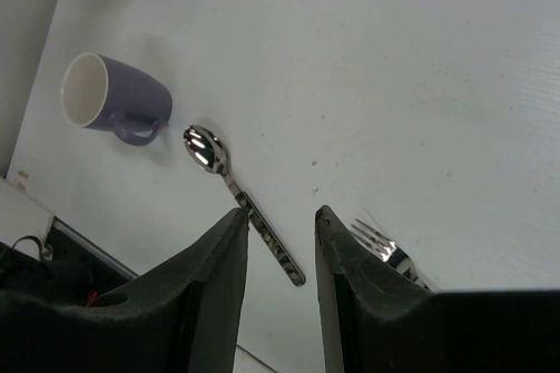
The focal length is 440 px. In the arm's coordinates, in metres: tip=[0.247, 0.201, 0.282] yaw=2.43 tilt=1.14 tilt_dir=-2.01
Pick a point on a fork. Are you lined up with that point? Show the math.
Fork: at (396, 254)
Where the gripper would land if lowered vertically: (446, 229)
Gap right in the picture ≈ -0.043 m
Gap up in the picture ≈ -0.020 m
Picture right, in the arm's axes = (cos(yaw), sin(yaw)) = (cos(2.43), sin(2.43)) = (-0.757, 0.653)
Picture up, in the arm's axes = (-sin(yaw), cos(yaw)) = (-0.653, -0.757)
Move = gap right × picture right + gap up × picture up = -0.043 × (-0.757, 0.653) + (-0.020) × (-0.653, -0.757) = (0.046, -0.013) m
New position = tip + move = (0.247, 0.201) + (0.046, -0.013) = (0.293, 0.188) m
Distance to move = √(0.046² + (-0.013)²) = 0.048 m
Lined up (within 0.02 m)? 0.048 ≥ 0.02, so no
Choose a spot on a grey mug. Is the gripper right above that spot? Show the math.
Grey mug: at (111, 96)
Where the gripper would land if lowered vertically: (446, 229)
Gap right in the picture ≈ -0.301 m
Gap up in the picture ≈ 0.141 m
Picture right, in the arm's axes = (cos(yaw), sin(yaw)) = (cos(2.43), sin(2.43)) = (-0.757, 0.653)
Picture up, in the arm's axes = (-sin(yaw), cos(yaw)) = (-0.653, -0.757)
Move = gap right × picture right + gap up × picture up = -0.301 × (-0.757, 0.653) + 0.141 × (-0.653, -0.757) = (0.136, -0.303) m
New position = tip + move = (0.247, 0.201) + (0.136, -0.303) = (0.383, -0.102) m
Distance to move = √(0.136² + (-0.303)²) = 0.332 m
Lined up (within 0.02 m)? 0.332 ≥ 0.02, so no
